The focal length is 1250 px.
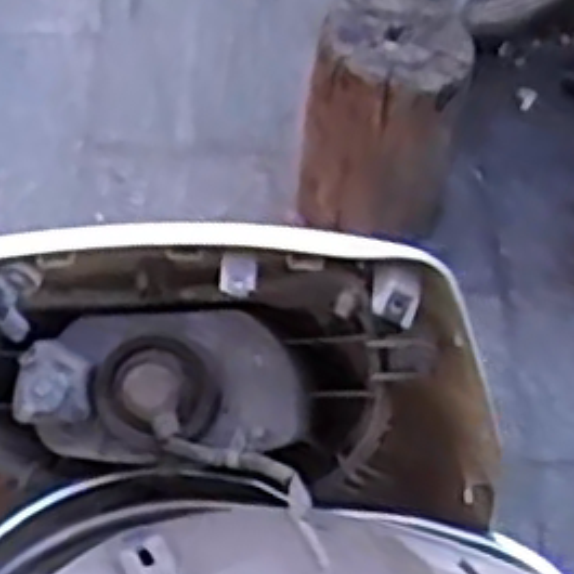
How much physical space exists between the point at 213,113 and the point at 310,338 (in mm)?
1275

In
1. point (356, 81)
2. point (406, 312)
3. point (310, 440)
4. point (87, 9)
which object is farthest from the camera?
point (87, 9)

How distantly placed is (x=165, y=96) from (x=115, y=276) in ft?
4.311

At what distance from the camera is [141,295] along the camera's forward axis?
818 millimetres

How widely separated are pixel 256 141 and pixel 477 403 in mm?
1293

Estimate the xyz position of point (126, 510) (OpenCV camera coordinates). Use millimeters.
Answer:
(-116, 161, 894)

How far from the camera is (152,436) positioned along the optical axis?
0.782m

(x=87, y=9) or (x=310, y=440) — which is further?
(x=87, y=9)

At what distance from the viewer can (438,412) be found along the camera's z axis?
75.6 centimetres

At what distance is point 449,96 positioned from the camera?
160.6 centimetres

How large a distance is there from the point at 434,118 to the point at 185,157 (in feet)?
1.528

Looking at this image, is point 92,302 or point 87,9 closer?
point 92,302

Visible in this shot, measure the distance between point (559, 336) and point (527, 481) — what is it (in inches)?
11.26

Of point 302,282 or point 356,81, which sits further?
point 356,81

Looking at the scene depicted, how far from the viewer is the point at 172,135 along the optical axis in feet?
6.573

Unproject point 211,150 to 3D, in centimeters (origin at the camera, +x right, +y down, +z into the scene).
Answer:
(-11.7, -21.1, 198.5)

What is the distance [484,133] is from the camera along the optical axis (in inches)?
78.47

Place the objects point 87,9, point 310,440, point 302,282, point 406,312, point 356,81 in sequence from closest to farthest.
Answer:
1. point 406,312
2. point 302,282
3. point 310,440
4. point 356,81
5. point 87,9

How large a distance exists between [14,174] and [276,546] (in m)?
1.248

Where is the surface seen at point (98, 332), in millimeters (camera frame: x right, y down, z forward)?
(-124, 30, 828)

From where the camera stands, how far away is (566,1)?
2.151 meters

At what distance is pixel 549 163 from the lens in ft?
6.386

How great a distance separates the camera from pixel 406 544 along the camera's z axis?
72.2 cm
